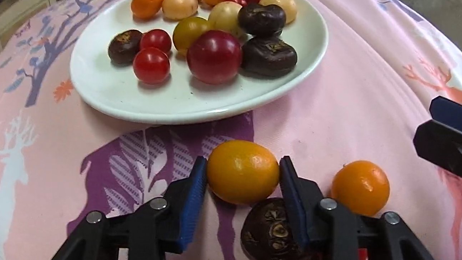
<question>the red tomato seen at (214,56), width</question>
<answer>3.8 centimeters.</answer>
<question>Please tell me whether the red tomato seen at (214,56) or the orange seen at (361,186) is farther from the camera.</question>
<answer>The red tomato.</answer>
